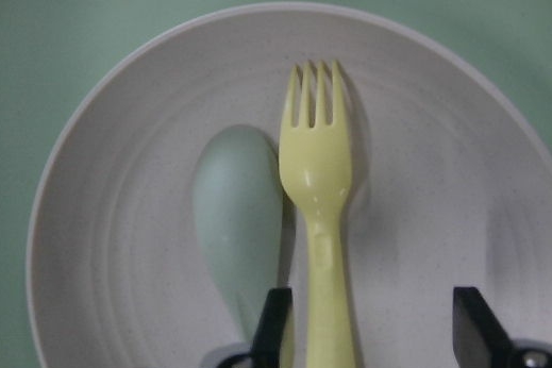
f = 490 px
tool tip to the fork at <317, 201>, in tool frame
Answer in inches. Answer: 0.7 in left, 1.3 in up, 0.7 in forward.
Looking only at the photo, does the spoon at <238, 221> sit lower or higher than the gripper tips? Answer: Higher.
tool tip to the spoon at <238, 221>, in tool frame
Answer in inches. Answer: 1.9 in left, 1.0 in up, 0.9 in forward.
